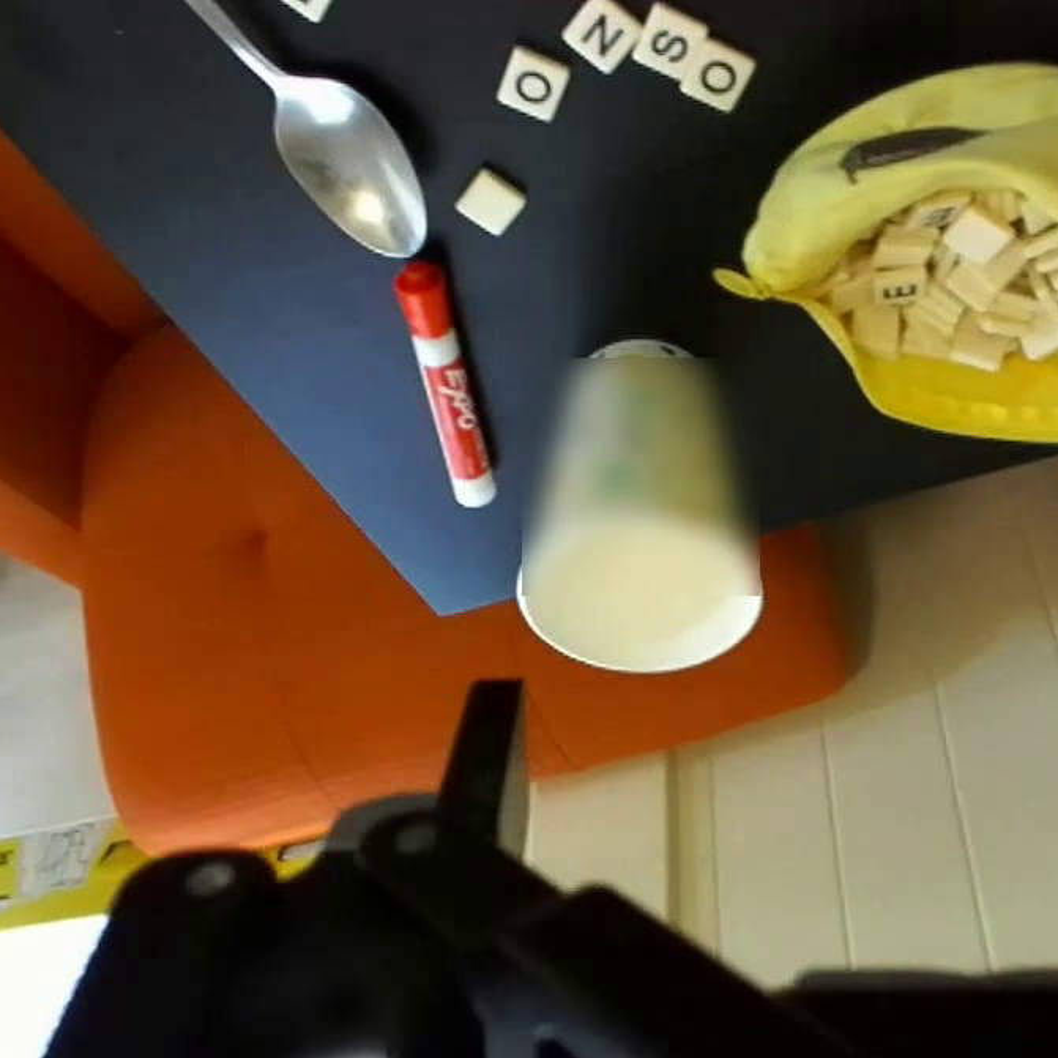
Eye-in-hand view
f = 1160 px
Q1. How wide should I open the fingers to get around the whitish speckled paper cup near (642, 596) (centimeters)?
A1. ~7.9 cm.

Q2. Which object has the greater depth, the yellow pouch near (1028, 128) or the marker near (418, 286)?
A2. The marker.

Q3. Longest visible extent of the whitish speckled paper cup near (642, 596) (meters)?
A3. ~0.127 m.

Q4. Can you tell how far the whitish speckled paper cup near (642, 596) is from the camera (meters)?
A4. ~0.422 m.

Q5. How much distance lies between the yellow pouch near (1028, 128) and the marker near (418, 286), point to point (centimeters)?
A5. ~21.7 cm.

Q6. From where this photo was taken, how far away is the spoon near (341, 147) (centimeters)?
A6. ~39.2 cm.

